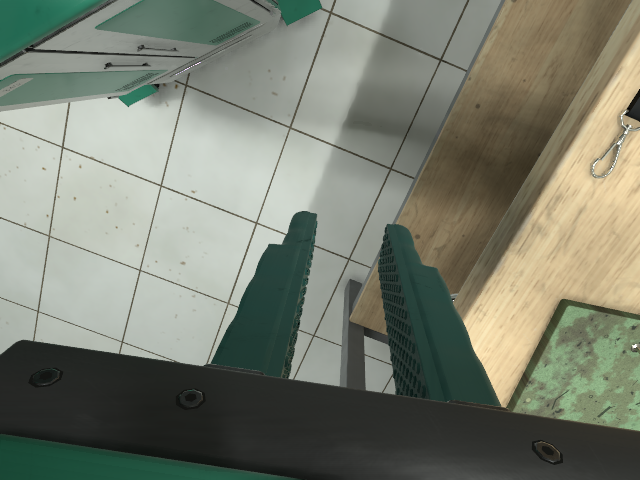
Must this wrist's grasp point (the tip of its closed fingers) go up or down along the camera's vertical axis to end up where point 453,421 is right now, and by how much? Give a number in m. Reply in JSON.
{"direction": "down", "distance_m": 0.030}

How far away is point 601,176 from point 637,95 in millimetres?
55

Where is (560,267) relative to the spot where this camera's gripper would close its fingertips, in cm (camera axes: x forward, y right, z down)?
(12.3, 17.2, 2.1)

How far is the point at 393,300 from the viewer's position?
152 mm

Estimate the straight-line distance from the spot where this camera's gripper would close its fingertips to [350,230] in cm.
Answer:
106.4

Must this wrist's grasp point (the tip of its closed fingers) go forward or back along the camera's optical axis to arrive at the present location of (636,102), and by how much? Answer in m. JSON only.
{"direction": "forward", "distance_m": 0.072}

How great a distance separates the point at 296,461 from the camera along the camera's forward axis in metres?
0.06

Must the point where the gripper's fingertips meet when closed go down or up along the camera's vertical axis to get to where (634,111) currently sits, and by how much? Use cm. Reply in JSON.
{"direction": "up", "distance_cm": 8.5}

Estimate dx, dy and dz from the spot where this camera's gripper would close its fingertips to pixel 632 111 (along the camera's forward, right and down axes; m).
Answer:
(0.074, 0.192, -0.085)

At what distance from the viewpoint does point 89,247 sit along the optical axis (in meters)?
1.36

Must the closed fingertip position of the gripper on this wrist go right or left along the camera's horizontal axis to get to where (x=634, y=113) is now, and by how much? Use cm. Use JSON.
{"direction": "right", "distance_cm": 19.3}

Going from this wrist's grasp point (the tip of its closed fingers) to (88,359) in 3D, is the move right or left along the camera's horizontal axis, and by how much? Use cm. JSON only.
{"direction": "left", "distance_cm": 5.5}

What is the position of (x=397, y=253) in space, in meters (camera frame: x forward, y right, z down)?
(0.169, 0.031, 0.005)

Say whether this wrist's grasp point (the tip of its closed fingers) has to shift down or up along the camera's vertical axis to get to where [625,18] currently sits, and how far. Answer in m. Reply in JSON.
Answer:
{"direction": "up", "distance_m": 0.152}

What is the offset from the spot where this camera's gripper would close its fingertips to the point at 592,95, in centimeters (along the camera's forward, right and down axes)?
(8.8, 17.5, -10.0)

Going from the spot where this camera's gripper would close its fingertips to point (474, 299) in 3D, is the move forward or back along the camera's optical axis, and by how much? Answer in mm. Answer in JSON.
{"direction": "forward", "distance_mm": 143}

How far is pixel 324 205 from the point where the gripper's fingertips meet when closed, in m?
1.04

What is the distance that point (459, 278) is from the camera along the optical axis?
1.03 meters
